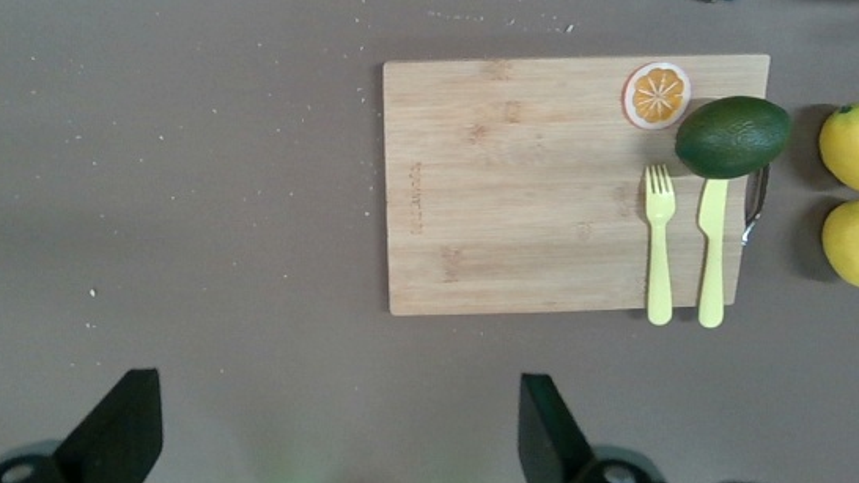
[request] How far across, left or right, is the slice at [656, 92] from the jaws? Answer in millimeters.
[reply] 244 mm right
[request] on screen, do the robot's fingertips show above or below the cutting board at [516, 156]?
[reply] Below
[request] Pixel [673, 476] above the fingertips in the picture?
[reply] Nope
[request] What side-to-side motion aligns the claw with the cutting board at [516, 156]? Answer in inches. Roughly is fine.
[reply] 5 in right
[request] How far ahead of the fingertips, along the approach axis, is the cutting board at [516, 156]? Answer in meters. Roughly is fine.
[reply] About 0.37 m
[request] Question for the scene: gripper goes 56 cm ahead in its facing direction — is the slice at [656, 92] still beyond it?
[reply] Nope
